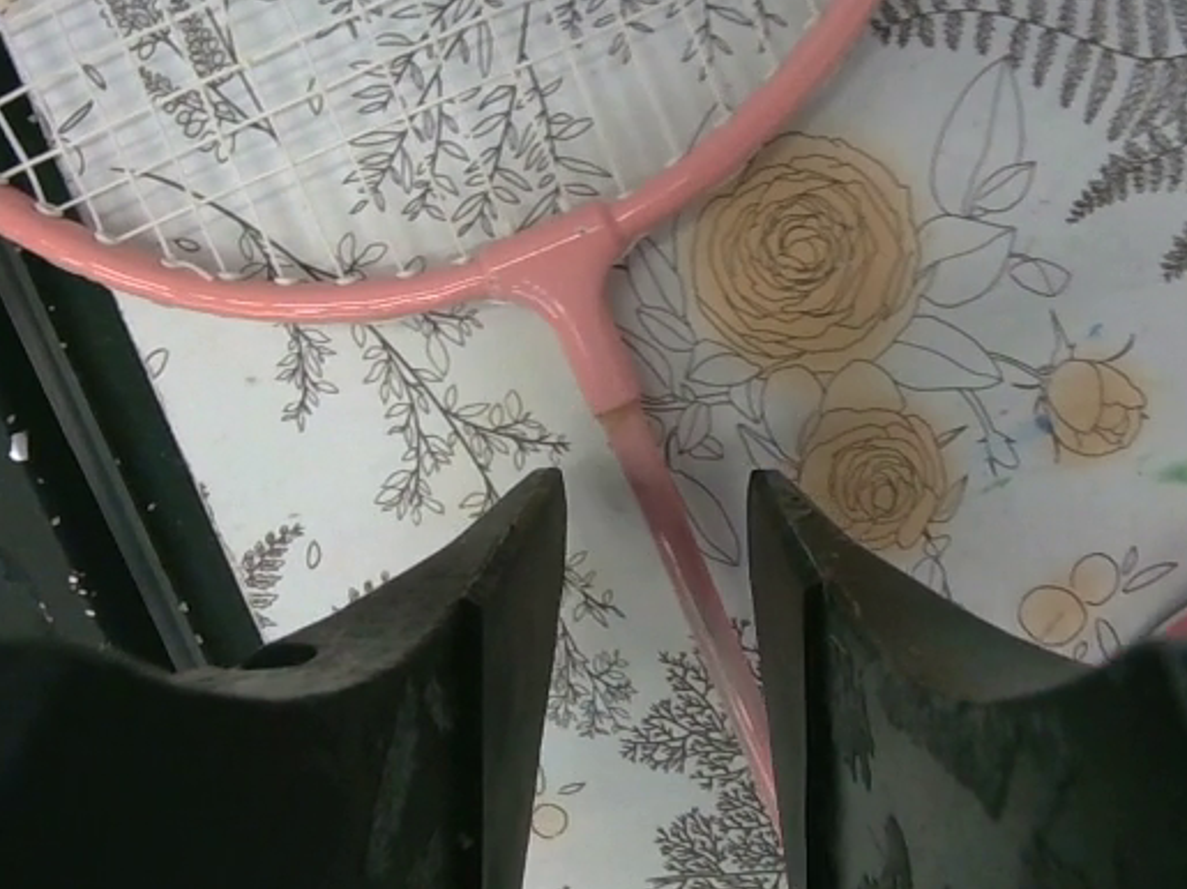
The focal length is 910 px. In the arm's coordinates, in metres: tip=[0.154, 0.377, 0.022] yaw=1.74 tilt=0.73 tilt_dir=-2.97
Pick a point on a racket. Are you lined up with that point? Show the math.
Racket: at (252, 67)
Spot straight below the gripper: (648, 489)
Gap right in the image ≈ -0.063 m
Gap up in the image ≈ 0.071 m
Image right, in the arm's axes = (cos(yaw), sin(yaw)) = (cos(1.74), sin(1.74)) = (-0.168, 0.986)
Image up, in the arm's axes = (-sin(yaw), cos(yaw)) = (-0.986, -0.168)
Move = gap right × image right + gap up × image up = -0.063 × (-0.168, 0.986) + 0.071 × (-0.986, -0.168) = (-0.059, -0.074) m
Goal = tip + move = (0.154, 0.377) + (-0.059, -0.074) = (0.095, 0.303) m
Distance to move = √((-0.059)² + (-0.074)²) = 0.095 m
Lined up (within 0.02 m)? 0.095 ≥ 0.02, so no
